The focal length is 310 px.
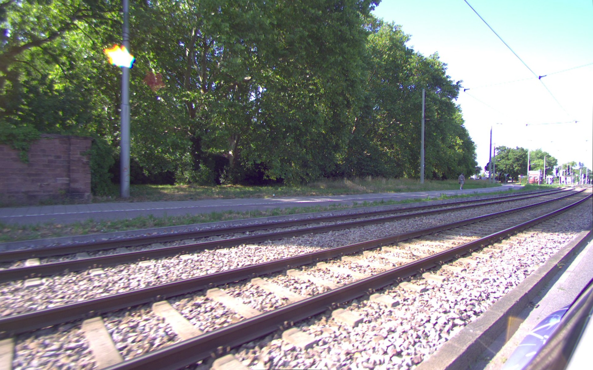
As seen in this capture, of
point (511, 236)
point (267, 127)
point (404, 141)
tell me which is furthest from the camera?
point (404, 141)

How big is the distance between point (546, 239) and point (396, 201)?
8.07 meters

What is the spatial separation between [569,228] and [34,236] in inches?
524

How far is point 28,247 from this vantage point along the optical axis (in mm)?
5815

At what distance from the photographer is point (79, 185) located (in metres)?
10.9

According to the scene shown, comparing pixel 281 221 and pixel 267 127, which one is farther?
pixel 267 127

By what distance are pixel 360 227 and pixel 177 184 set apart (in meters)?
15.4

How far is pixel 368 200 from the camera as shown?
46.4 ft

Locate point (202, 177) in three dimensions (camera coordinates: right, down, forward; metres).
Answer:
(-6.07, -0.29, 20.65)

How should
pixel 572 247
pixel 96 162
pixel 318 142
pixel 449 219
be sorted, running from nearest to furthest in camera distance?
pixel 572 247 → pixel 449 219 → pixel 96 162 → pixel 318 142

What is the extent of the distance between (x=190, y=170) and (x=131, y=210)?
35.3 ft

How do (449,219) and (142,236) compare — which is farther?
(449,219)

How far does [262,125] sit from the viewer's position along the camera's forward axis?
1854 cm

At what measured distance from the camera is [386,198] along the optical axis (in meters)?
17.0

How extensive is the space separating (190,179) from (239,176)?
8.86 meters

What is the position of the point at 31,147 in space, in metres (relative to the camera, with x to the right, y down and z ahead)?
(-8.69, -1.09, 10.21)

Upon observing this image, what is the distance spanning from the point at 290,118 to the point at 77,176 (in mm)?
11076

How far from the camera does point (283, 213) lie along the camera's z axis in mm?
10250

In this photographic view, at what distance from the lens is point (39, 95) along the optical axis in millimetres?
12828

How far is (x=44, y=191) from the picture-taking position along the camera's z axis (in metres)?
10.4

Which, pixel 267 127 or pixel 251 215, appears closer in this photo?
pixel 251 215

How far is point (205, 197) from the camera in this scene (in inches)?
554

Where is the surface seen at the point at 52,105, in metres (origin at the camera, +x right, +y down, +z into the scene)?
(-8.49, -2.59, 10.87)
